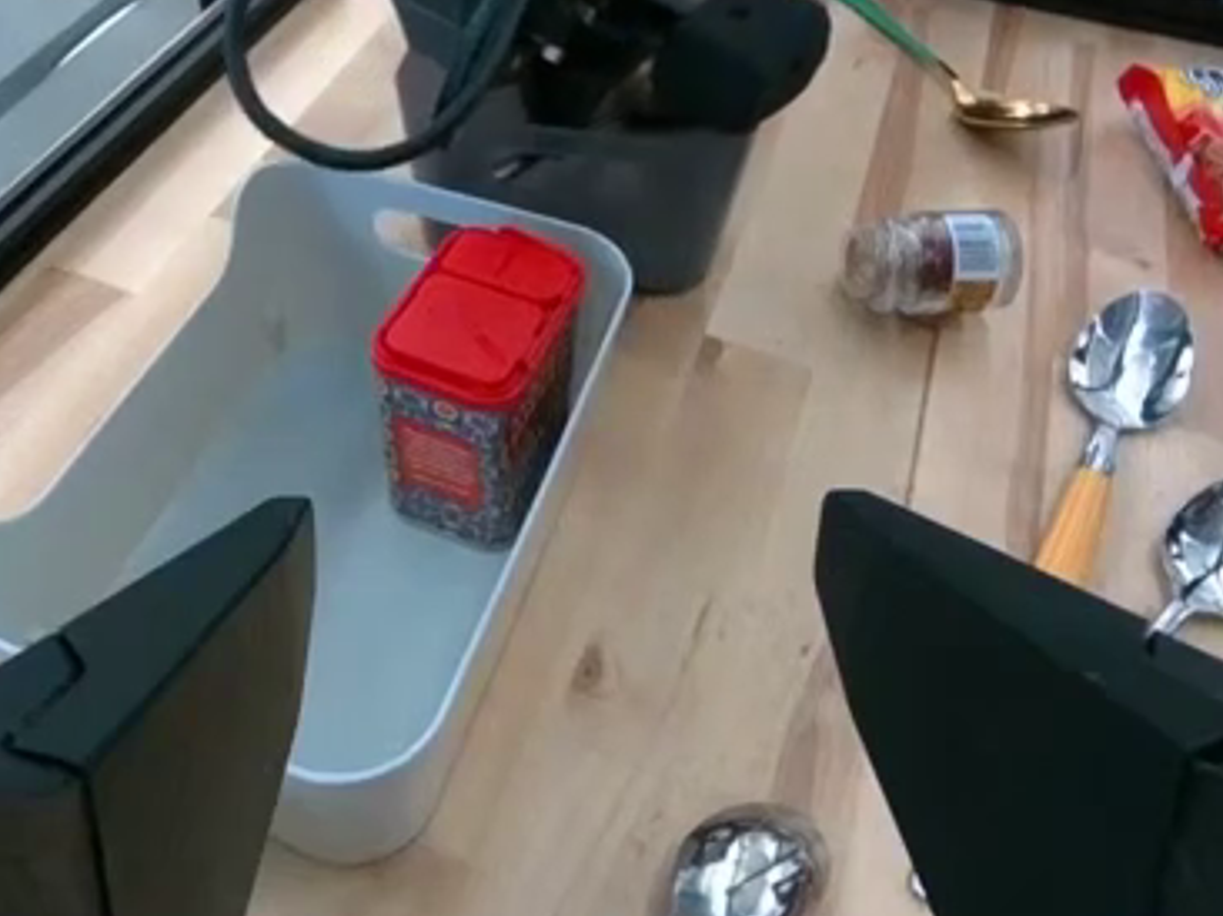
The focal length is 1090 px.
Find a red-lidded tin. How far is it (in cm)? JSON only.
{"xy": [472, 389], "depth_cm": 30.3}
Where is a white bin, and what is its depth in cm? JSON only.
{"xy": [402, 640], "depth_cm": 34.0}
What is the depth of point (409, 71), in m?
0.40
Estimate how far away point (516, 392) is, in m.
0.30
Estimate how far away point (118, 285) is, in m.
0.45
